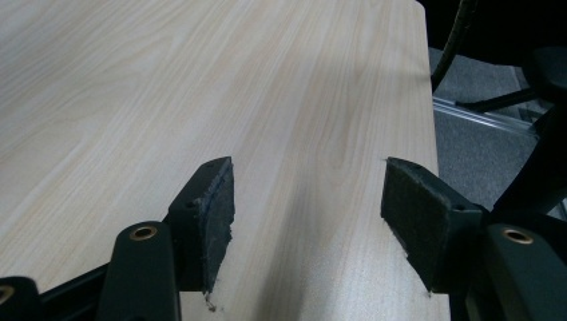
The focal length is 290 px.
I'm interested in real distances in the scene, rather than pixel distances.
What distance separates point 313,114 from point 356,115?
0.034m

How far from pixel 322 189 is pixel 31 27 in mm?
273

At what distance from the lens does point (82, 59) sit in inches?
8.84

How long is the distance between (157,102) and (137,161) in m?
0.052

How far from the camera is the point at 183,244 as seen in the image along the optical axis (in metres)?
0.072

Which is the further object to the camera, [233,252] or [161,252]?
[233,252]

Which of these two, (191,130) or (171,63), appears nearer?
(191,130)

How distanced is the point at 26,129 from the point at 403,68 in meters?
0.296

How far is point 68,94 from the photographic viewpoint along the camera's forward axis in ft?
0.660

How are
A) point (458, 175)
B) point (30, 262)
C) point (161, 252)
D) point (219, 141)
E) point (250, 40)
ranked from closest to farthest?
point (161, 252) < point (30, 262) < point (219, 141) < point (250, 40) < point (458, 175)

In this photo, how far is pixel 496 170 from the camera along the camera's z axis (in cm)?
118.3

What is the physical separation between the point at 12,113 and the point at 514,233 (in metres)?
0.262

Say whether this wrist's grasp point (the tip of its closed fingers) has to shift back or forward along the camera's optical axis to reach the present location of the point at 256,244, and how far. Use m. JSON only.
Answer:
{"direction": "forward", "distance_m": 0.043}

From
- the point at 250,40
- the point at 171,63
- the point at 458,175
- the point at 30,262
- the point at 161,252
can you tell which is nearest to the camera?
the point at 161,252

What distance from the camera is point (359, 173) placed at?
0.192 metres

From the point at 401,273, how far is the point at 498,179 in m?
1.276

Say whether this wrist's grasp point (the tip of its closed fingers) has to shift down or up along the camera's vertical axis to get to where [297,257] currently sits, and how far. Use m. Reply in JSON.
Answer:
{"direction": "down", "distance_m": 0.044}

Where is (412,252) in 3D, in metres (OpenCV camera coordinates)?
(0.038, 0.027, 0.085)

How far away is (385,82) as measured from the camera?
0.256m

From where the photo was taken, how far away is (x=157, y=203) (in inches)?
6.39

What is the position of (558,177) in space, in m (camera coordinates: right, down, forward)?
(0.357, 0.021, 0.375)

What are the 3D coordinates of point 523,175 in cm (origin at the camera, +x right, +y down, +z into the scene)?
(34.7, 2.2, 41.7)

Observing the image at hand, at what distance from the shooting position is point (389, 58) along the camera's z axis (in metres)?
0.280

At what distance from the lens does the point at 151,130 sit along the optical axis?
192 millimetres

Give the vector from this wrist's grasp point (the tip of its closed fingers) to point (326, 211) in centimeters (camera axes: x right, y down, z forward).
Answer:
(1.6, 2.3, 5.9)

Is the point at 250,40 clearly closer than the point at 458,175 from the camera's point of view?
Yes

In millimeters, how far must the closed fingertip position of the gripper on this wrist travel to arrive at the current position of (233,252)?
66
